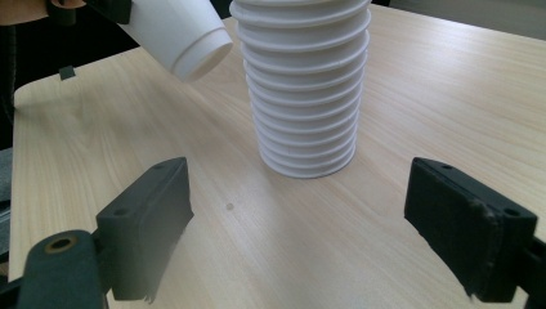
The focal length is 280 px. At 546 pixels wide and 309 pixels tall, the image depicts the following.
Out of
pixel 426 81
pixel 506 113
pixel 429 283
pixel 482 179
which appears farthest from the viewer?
pixel 426 81

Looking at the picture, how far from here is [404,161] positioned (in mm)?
232

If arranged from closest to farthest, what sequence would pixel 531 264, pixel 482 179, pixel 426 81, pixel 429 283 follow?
pixel 531 264 < pixel 429 283 < pixel 482 179 < pixel 426 81

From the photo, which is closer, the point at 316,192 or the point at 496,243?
the point at 496,243

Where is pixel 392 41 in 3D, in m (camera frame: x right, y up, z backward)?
(0.171, 0.161, -0.399)

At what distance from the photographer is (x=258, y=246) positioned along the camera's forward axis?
189 millimetres

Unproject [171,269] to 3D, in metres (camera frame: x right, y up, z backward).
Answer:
(-0.066, -0.076, -0.183)

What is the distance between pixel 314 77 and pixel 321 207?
3.69 inches

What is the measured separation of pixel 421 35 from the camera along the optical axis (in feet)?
1.329

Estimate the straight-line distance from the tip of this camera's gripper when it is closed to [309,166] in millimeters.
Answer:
108

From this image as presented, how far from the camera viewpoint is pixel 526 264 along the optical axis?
64 mm

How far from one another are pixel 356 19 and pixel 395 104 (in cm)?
15.6

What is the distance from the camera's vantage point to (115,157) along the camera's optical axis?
274 millimetres

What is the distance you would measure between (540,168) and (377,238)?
146 millimetres

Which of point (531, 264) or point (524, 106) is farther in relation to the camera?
point (524, 106)

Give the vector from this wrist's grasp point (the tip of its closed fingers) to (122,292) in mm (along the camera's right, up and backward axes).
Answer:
(-46, -28, 44)

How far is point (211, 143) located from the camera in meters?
0.274

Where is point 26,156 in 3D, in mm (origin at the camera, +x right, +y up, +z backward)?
(-259, -2, -292)

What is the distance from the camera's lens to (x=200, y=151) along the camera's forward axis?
0.267 metres

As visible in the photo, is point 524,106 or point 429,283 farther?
point 524,106

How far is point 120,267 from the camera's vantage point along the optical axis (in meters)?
0.067

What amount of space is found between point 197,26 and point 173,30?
19 millimetres

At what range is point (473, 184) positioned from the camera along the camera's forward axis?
77 millimetres

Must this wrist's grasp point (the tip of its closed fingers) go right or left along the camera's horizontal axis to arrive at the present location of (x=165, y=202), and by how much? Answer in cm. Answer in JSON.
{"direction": "left", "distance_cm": 3.9}

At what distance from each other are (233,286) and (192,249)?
41 mm

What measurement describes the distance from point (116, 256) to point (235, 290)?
0.393 ft

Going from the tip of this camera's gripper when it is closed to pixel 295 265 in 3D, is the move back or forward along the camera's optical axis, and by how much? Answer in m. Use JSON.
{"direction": "forward", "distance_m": 0.064}
